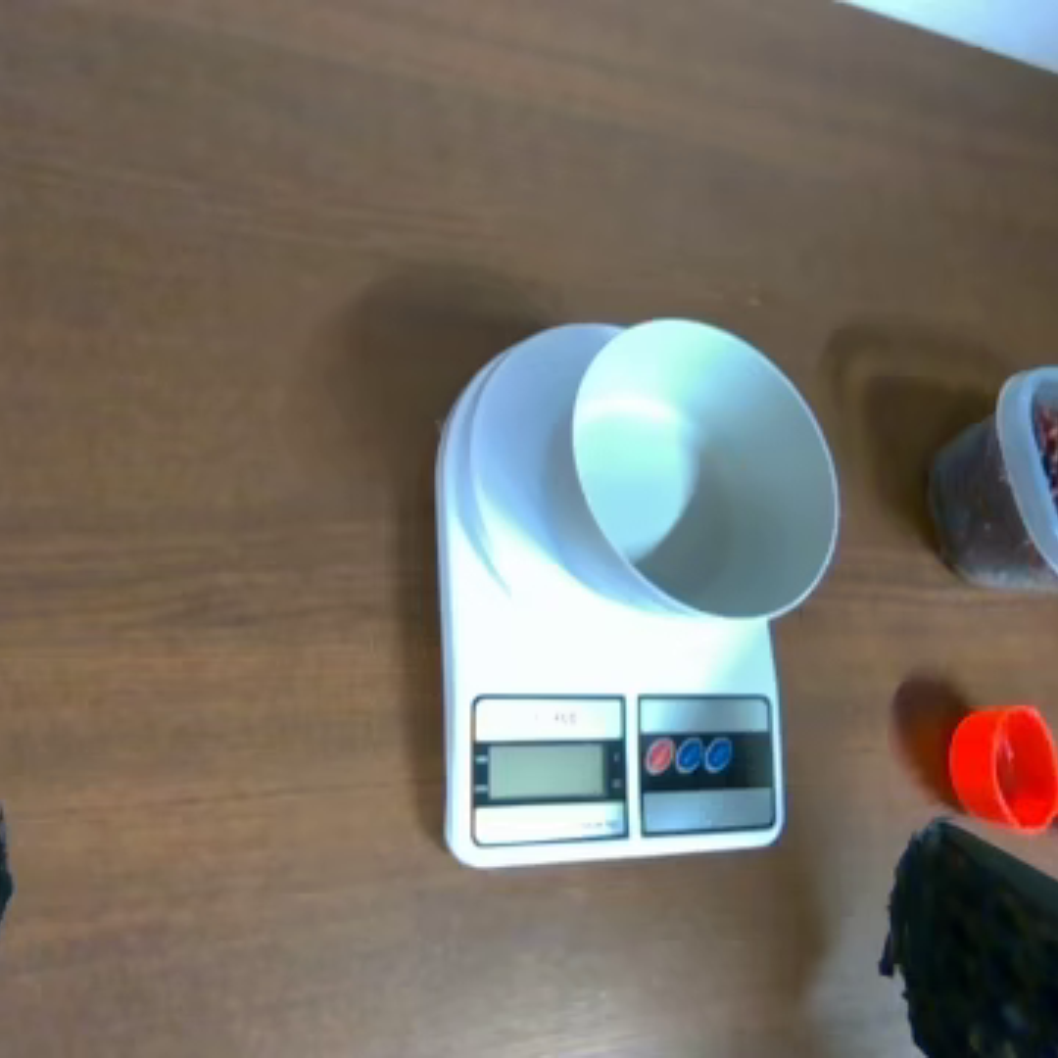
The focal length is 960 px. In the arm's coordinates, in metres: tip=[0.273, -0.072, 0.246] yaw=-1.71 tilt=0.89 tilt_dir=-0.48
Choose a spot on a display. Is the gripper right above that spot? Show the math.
Display: at (539, 774)
Where the gripper would land: (167, 882)
Error right in the image ~ 0.131 m
Error up in the image ~ 0.041 m
Image right, in the arm's axes = (cos(yaw), sin(yaw)) = (cos(-1.71), sin(-1.71)) = (-0.139, -0.990)
Image up, in the arm's axes = (-sin(yaw), cos(yaw)) = (0.990, -0.139)
Move = error right * image right + error up * image up = 0.131 * (-0.139, -0.990) + 0.041 * (0.990, -0.139) = (0.022, -0.135) m
New position = tip + move = (0.273, -0.072) + (0.022, -0.135) = (0.295, -0.207) m
Distance to move = sqrt(0.022**2 + (-0.135)**2) = 0.137 m
Lined up (within 0.02 m)? 0.137 >= 0.02, so no
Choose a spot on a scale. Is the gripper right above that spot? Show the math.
Scale: at (612, 695)
Where the gripper would land: (167, 882)
Error right in the image ~ 0.161 m
Error up in the image ~ 0.073 m
Image right, in the arm's axes = (cos(yaw), sin(yaw)) = (cos(-1.71), sin(-1.71)) = (-0.139, -0.990)
Image up, in the arm's axes = (-sin(yaw), cos(yaw)) = (0.990, -0.139)
Move = error right * image right + error up * image up = 0.161 * (-0.139, -0.990) + 0.073 * (0.990, -0.139) = (0.050, -0.170) m
New position = tip + move = (0.273, -0.072) + (0.050, -0.170) = (0.323, -0.242) m
Distance to move = sqrt(0.050**2 + (-0.170)**2) = 0.177 m
Lined up (within 0.02 m)? 0.177 >= 0.02, so no
